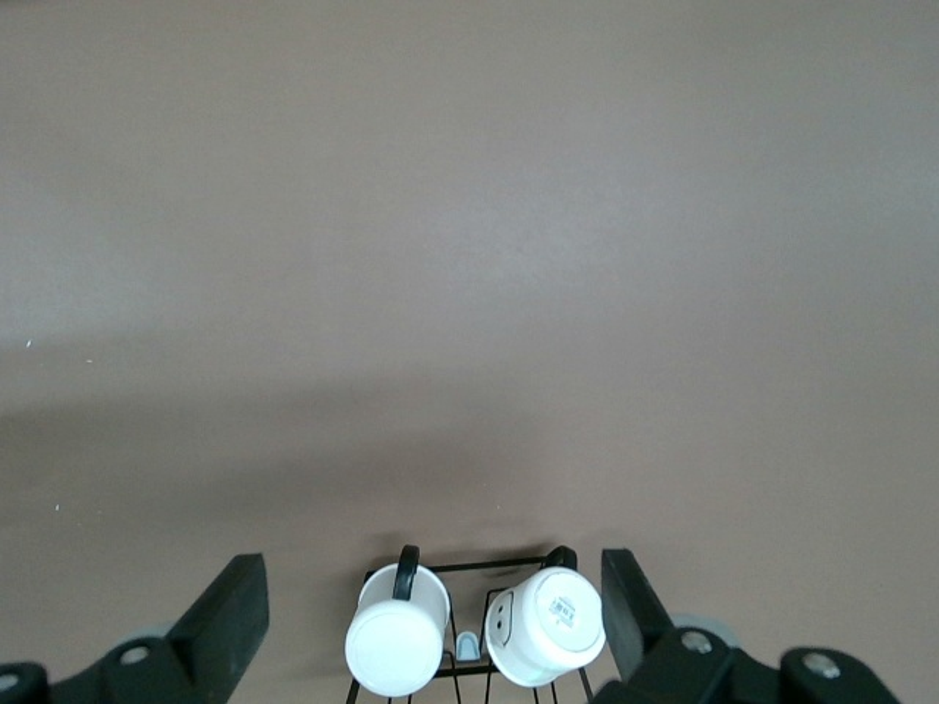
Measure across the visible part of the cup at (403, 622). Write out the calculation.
Real span ~ 8.2 cm
Edge pixels: (358, 607), (443, 636)
Span in pixels = sqrt((443 - 358)**2 + (636 - 607)**2) = 90 px
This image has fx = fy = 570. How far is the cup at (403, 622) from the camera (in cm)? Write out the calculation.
Distance from the camera = focal length * real span / span in pixels = 570 * 8.2 / 90 = 51.9 cm
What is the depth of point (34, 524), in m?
0.640
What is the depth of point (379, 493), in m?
0.644
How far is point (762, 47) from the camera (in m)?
0.596
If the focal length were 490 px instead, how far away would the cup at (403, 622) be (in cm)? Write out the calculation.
Distance from the camera = focal length * real span / span in pixels = 490 * 8.2 / 90 = 44.6 cm
